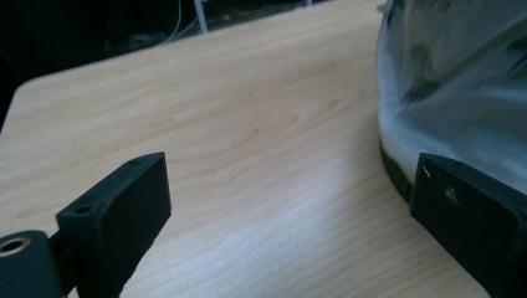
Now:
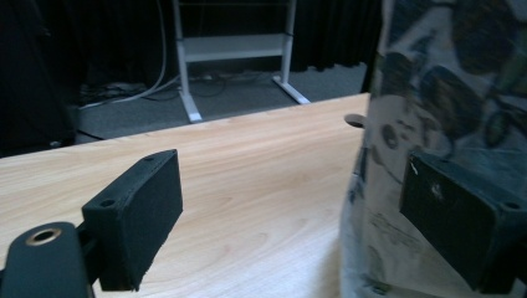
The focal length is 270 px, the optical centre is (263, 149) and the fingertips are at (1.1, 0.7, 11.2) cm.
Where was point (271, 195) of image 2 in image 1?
[298, 84]
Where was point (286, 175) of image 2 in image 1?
[314, 65]
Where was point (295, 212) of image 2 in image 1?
[325, 96]
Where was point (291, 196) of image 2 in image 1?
[320, 82]
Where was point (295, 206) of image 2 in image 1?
[324, 90]
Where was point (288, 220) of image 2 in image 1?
[318, 103]
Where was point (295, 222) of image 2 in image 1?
[326, 104]
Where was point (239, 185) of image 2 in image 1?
[264, 78]
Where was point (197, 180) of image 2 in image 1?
[219, 78]
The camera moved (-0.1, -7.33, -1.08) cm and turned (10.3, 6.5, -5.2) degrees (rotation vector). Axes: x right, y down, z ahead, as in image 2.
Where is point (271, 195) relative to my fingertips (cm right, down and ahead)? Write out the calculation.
In image 1: (298, 84)
Lens distortion: small
With the camera's turn undone = (298, 84) rotated by (-10.3, -6.5, 5.2) degrees = (270, 136)
Disparity in y = 136 - 195 = -59 px
Pixels from centre = 136 - 149 = -13 px
Depth = (focal length * move down - pixels from centre * move ahead) / disparity = (270 * (-7.33) - (-13) * (-1.08)) / (-59) = (-1979.1 - 14.04) / (-59) = -1993.14 / (-59) = 33.8 cm
Right of the camera = (x - centre x) * depth / focal length = (271 - 263) * 33.8 / 270 = 1.0 cm
Down from the camera = (y - centre y) * depth / focal length = (195 - 149) * 33.8 / 270 = 5.8 cm
From the fingertips = (right, down, depth) - fingertips = (1.0, 5.8, 33.8) - (1.1, 0.7, 11.2) = (-0.1, 5.1, 22.6) cm
If I closed now, would that point be between the fingertips? no
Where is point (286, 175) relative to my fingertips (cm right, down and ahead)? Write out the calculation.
In image 1: (314, 65)
Lens distortion: small
With the camera's turn undone = (314, 65) rotated by (-10.3, -6.5, 5.2) degrees = (286, 120)
Disparity in y = 120 - 175 = -55 px
Pixels from centre = 120 - 149 = -29 px
Depth = (focal length * move down - pixels from centre * move ahead) / disparity = (270 * (-7.33) - (-29) * (-1.08)) / (-55) = (-1979.1 - 31.32) / (-55) = -2010.42 / (-55) = 36.6 cm
Right of the camera = (x - centre x) * depth / focal length = (286 - 263) * 36.6 / 270 = 3.1 cm
Down from the camera = (y - centre y) * depth / focal length = (175 - 149) * 36.6 / 270 = 3.5 cm
From the fingertips = (right, down, depth) - fingertips = (3.1, 3.5, 36.6) - (1.1, 0.7, 11.2) = (2.0, 2.8, 25.4) cm
If I closed now, would that point be between the fingertips? no
